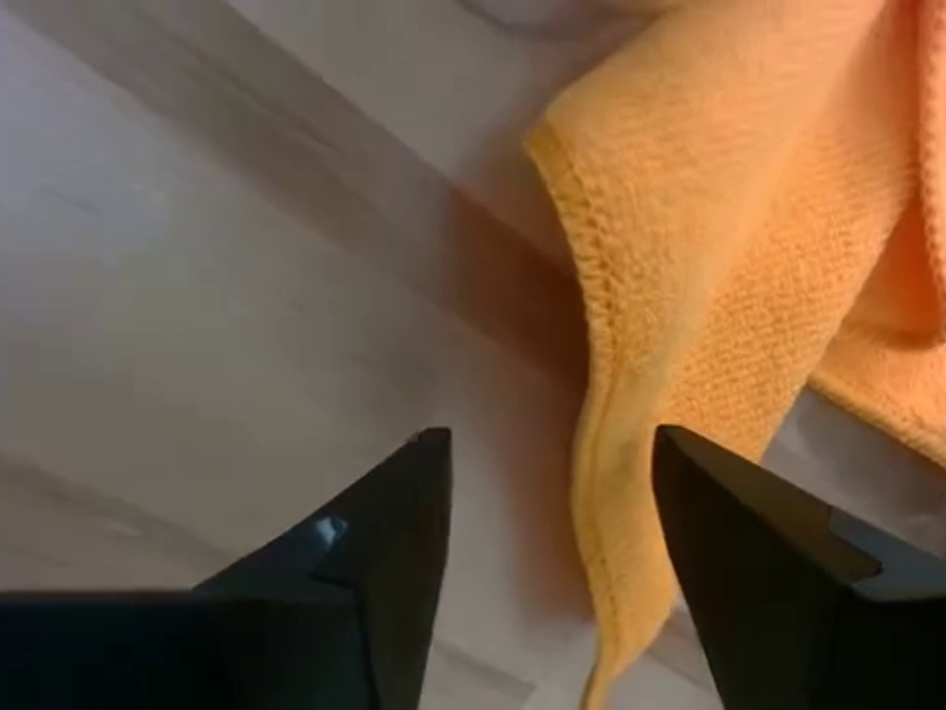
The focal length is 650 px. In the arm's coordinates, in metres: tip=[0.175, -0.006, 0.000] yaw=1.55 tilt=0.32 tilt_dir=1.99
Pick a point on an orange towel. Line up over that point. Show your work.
Orange towel: pixel (842, 168)
Spot straight below the gripper: (571, 459)
Error right in the picture: about 0.053 m
Error up in the picture: about 0.049 m
Picture right, in the arm's axes = (cos(yaw), sin(yaw)) = (cos(1.55), sin(1.55)) = (0.021, 1.000)
Picture up, in the arm's axes = (-sin(yaw), cos(yaw)) = (-1.000, 0.021)
Move = error right * picture right + error up * picture up = 0.053 * (0.021, 1.000) + 0.049 * (-1.000, 0.021) = (-0.048, 0.054) m
Goal = tip + move = (0.175, -0.006) + (-0.048, 0.054) = (0.127, 0.048) m
Distance to move = sqrt((-0.048)^2 + 0.054^2) = 0.072 m
Lined up before the move (within 0.02 m)? 0.072 >= 0.02, so no
